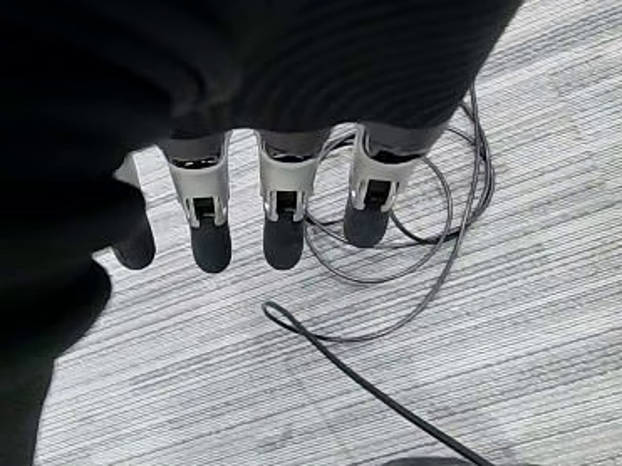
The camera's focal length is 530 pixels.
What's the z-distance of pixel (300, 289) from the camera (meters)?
0.656 meters

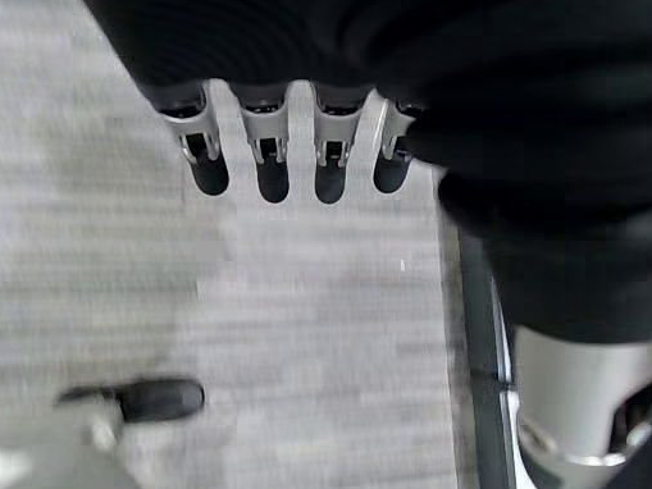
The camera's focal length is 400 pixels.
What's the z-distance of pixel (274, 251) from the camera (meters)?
0.643 meters

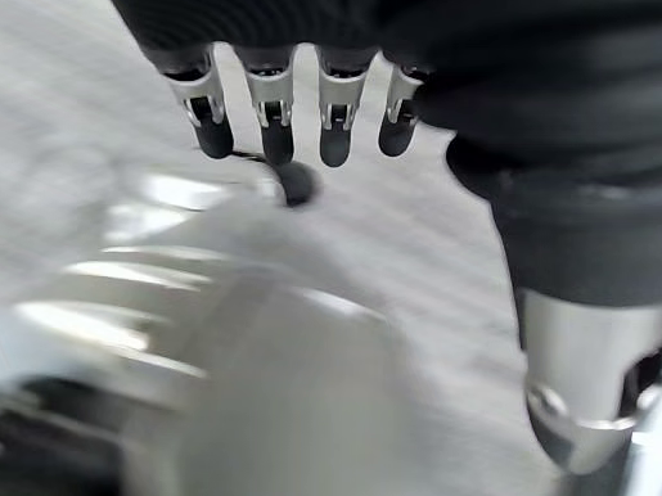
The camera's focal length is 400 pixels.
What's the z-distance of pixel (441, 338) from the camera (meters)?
0.667 meters

